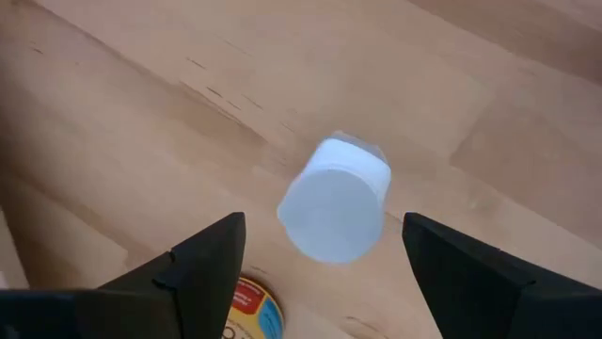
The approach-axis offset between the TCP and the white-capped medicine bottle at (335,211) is 0.007m.
